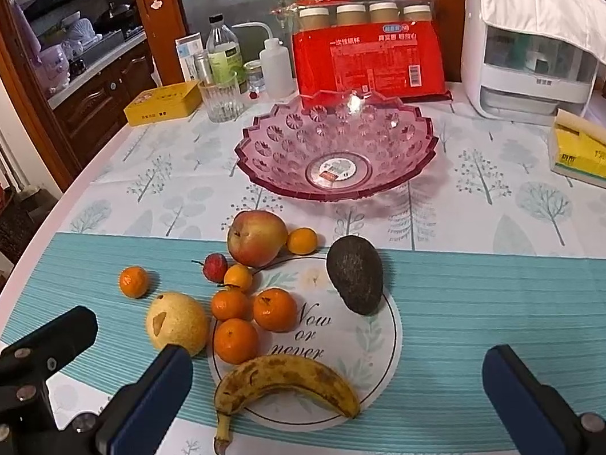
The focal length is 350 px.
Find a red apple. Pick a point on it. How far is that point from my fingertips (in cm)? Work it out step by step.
Where the fingertips would meet: at (340, 341), depth ≈ 12.9 cm
Red apple: at (256, 238), depth ≈ 36.6 cm
Ahead = object depth - fingertip depth = 36.6 - 12.9 = 23.7 cm
Right of the fingertips ≈ -8.7 cm
Down from the fingertips ≈ -4.4 cm
Distance = sqrt(ahead^2 + right^2 + down^2) = sqrt(23.7^2 + (-8.7)^2 + (-4.4)^2) = 25.6 cm
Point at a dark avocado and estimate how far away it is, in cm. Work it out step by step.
Pixel: (357, 274)
Edge pixels: (337, 239), (379, 307)
Size in the image = sqrt((379 - 337)^2 + (307 - 239)^2) = 80 px
Physical size ≈ 8.2 cm
Depth = focal length * physical size / size in the image = 350 * 8.2 / 80 = 35.9 cm
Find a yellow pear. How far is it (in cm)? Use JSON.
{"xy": [178, 323], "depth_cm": 30.7}
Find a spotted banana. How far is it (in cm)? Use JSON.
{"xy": [278, 387], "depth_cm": 29.8}
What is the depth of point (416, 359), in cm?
32.4
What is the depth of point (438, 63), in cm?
59.2
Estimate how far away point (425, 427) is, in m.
0.280
